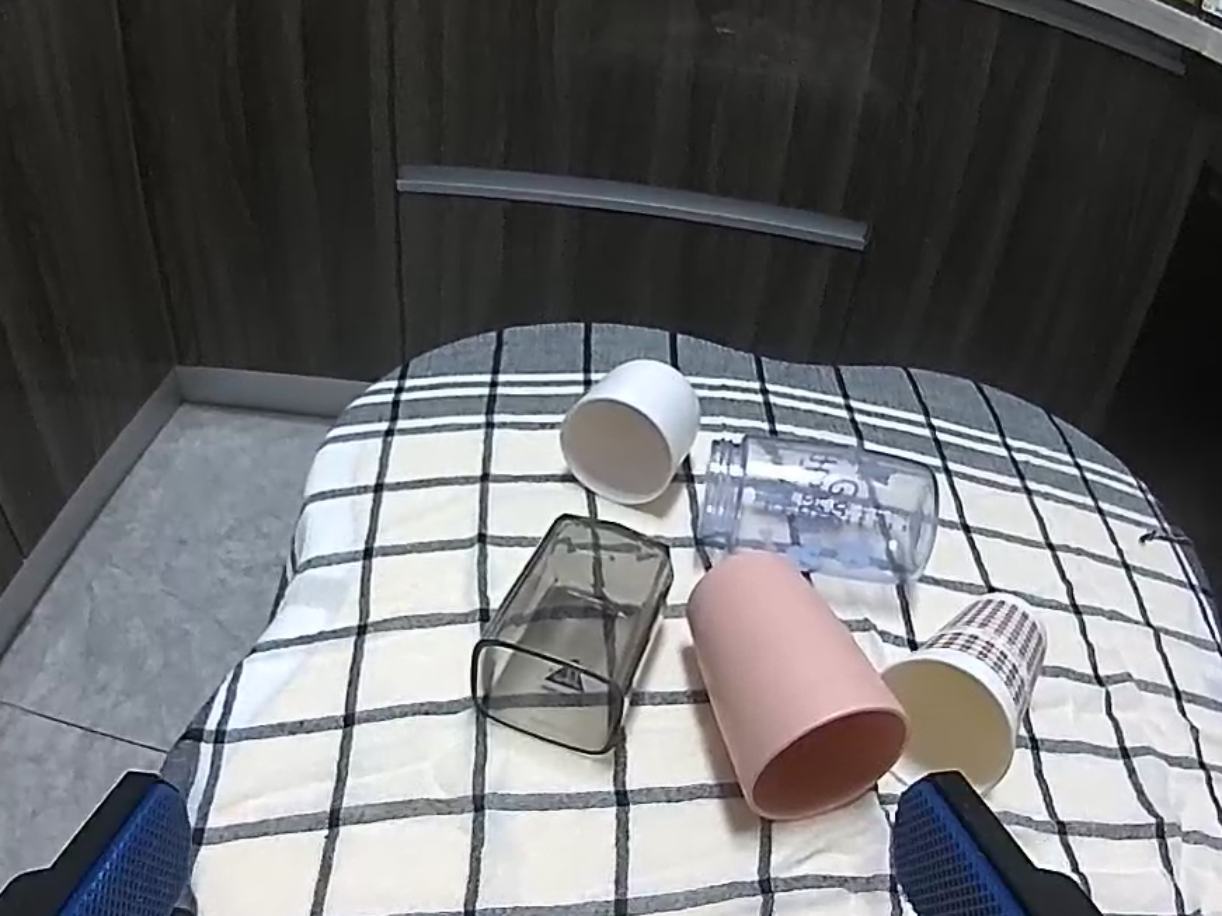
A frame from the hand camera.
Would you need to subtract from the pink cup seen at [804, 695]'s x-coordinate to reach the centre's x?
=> Yes.
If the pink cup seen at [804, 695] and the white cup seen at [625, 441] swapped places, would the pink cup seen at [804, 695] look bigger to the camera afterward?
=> No.
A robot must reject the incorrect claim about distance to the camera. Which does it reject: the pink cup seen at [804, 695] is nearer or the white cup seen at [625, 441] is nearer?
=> The white cup is nearer.
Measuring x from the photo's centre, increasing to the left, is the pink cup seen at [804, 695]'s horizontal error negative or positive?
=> Negative.
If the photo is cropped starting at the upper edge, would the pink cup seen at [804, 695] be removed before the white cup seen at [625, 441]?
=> No.
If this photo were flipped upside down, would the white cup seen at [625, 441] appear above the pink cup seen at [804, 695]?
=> No.
